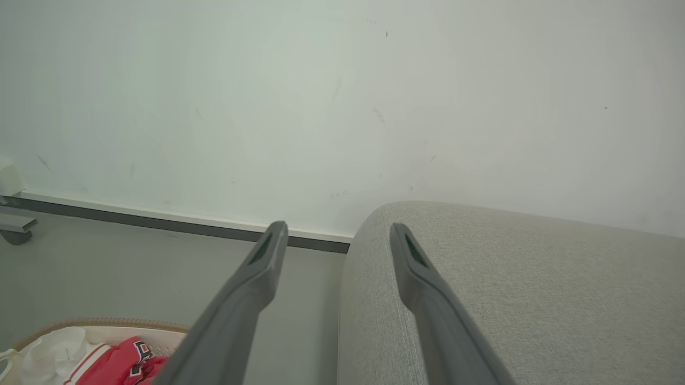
distance camera to the spot at (x=539, y=169):
26.5 inches
camera range to the spot at (x=575, y=28):
19.9 inches
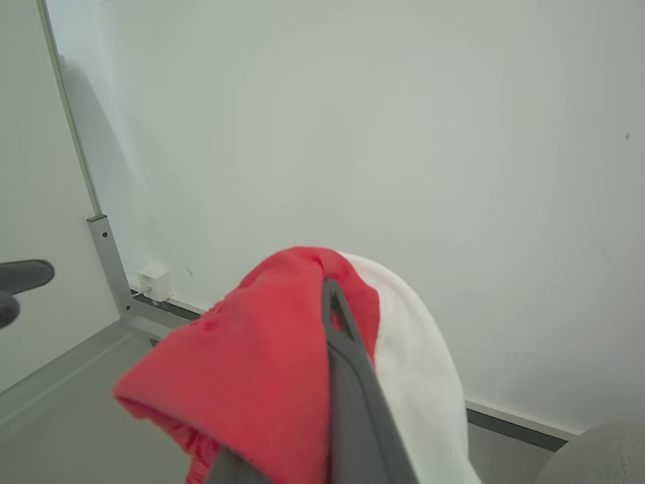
distance camera to the spot at (x=382, y=193):
24.7 inches
camera range to the spot at (x=3, y=422):
23.6 inches
